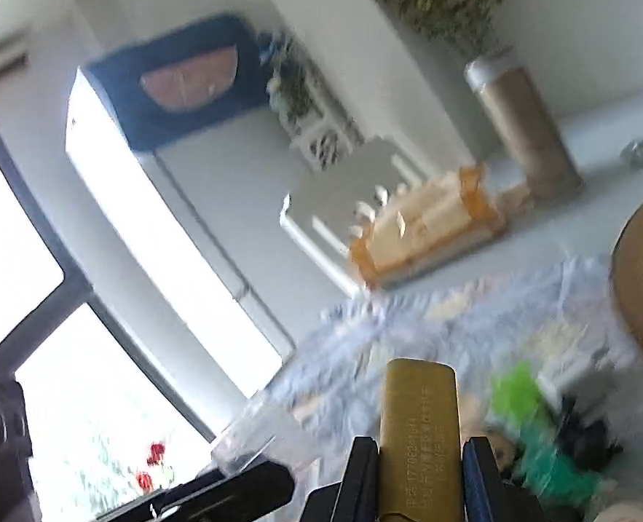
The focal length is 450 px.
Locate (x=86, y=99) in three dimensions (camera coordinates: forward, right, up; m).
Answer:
(1.121, -0.696, 0.485)

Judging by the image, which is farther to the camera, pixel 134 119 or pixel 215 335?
pixel 215 335

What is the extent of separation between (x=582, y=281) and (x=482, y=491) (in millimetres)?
297

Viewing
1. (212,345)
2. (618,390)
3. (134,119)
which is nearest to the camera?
(618,390)

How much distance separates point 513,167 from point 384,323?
1.511ft

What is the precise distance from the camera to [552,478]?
157 millimetres

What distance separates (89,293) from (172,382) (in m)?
0.506

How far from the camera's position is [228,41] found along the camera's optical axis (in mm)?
1261

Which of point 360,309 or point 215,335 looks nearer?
point 360,309

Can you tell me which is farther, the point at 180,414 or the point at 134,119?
the point at 180,414

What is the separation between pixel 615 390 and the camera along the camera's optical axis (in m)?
0.207

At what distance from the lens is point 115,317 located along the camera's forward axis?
1708 millimetres

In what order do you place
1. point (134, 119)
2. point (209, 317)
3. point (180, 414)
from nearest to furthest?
point (134, 119) → point (209, 317) → point (180, 414)

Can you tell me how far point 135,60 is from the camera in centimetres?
110.9

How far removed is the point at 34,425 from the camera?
1.642 meters

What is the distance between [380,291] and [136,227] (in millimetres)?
1051

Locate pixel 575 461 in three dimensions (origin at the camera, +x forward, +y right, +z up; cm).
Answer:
(16.4, 11.3, -8.9)

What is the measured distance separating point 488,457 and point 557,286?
0.288 m

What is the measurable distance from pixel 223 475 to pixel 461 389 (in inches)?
8.26

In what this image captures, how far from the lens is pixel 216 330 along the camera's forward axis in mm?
1424

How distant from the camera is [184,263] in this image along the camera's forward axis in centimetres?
127.5

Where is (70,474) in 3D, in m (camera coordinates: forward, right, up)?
(1.701, -1.236, -0.903)

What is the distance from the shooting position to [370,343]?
0.469 metres
